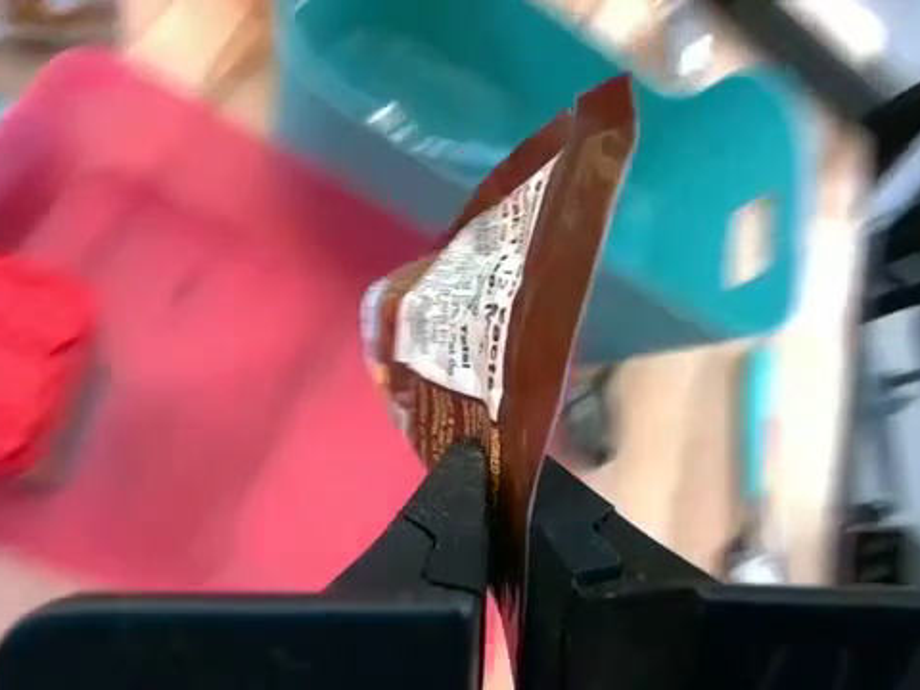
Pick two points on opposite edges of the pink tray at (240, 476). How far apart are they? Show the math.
Physical size ≈ 19.4 cm
Edges: (28, 556), (269, 150)
Size in pixels = √((269 − 28)² + (556 − 150)²) = 472 px
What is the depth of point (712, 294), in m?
0.349
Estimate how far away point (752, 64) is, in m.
0.569
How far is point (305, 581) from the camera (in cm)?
28.6
